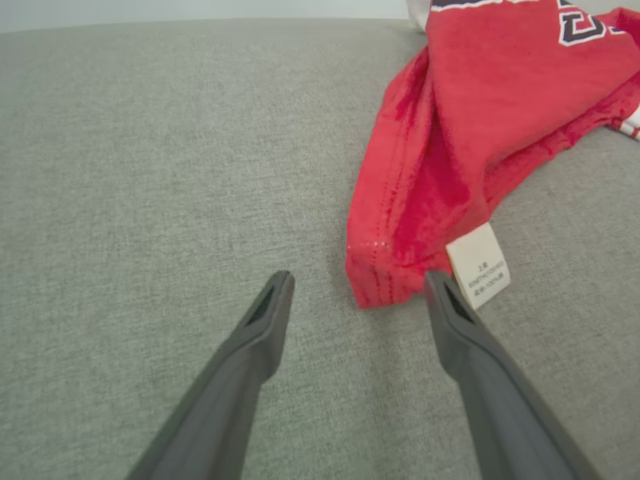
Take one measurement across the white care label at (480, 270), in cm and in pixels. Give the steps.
Real size ≈ 3.0 cm
Endpoints: (465, 235), (492, 297)
Apparent size = √((492 − 465)² + (297 − 235)²) = 68 px
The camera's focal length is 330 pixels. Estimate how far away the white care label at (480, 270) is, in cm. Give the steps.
Distance from the camera = focal length × real size ÷ apparent size = 330 × 3.0 ÷ 68 = 14.6 cm
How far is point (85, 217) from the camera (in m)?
0.140
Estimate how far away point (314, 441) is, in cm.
10.6
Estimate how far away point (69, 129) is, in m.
0.175
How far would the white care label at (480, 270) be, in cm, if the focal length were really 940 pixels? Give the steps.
Distance from the camera = focal length × real size ÷ apparent size = 940 × 3.0 ÷ 68 = 41.5 cm
